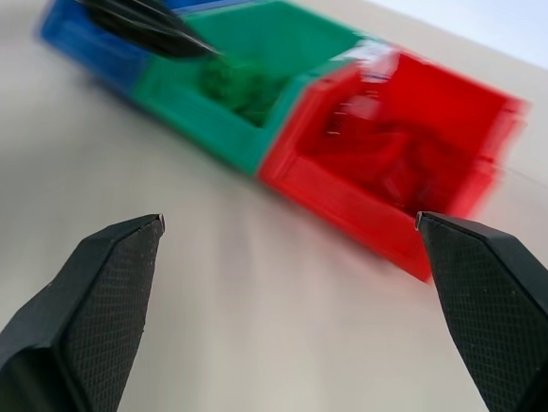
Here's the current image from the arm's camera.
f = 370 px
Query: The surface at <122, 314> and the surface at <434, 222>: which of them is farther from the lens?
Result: surface at <434, 222>
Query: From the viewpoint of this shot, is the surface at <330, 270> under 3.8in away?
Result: no
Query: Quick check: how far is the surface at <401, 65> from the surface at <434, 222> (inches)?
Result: 10.3
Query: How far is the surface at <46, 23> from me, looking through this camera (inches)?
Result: 12.3
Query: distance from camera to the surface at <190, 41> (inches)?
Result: 8.0
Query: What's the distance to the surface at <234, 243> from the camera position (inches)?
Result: 9.3
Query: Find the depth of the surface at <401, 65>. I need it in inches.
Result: 12.4
